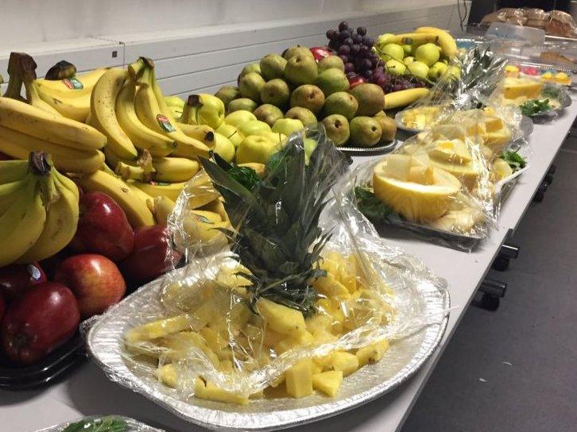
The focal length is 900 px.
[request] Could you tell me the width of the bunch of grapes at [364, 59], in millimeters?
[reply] 120 mm.
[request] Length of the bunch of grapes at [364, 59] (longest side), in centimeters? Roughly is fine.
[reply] 25 cm.
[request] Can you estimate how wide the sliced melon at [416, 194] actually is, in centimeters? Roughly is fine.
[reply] 13 cm.
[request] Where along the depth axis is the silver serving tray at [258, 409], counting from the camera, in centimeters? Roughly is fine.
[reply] 100 cm.
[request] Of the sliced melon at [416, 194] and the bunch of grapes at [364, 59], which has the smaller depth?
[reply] The sliced melon.
